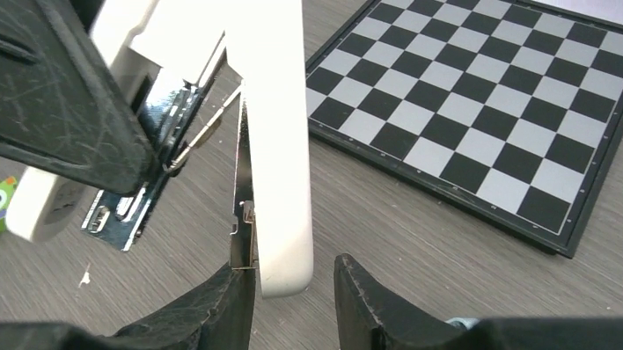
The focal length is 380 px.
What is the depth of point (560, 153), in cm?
34.6
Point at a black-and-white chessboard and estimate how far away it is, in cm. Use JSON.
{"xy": [474, 92], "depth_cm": 39.1}
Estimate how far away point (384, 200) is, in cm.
35.8
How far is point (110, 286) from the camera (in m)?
0.34
